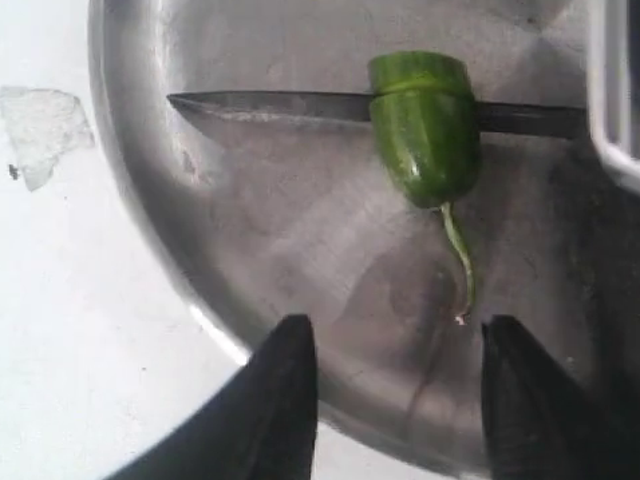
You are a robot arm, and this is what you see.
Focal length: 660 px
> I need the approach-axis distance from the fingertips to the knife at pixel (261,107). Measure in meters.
0.086m
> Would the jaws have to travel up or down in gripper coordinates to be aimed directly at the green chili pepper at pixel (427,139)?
up
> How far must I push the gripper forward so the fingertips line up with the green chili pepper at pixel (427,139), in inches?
1.9in
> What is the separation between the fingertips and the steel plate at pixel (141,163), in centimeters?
10.0cm
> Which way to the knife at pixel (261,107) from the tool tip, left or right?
left
